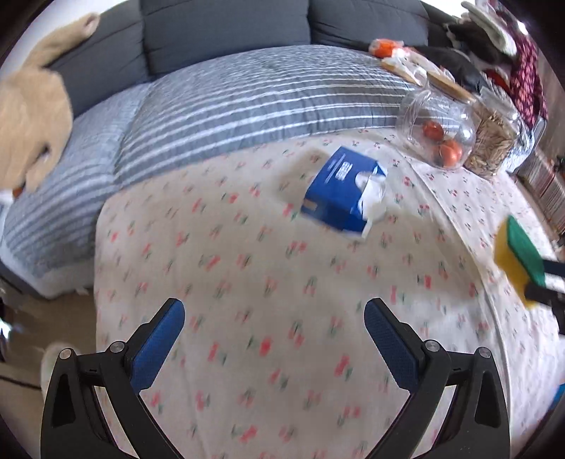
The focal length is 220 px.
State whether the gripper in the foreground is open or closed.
Open
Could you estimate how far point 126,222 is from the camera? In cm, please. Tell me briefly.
About 22.3 cm.
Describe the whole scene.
A table covered with a white cloth patterned with small red and grey marks has a blue rectangular item lying on it, with clear jars towards the back right. Behind the table is a dark grey sofa draped with a striped cover, with a beige plush item at the left. Black gripper fingers with blue pads reach in from the bottom, and part of another black gripper holds a green and yellow object at the right edge.
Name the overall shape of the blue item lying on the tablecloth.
Rectangular
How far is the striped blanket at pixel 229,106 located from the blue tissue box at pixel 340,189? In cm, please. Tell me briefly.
Just about 20.3 cm.
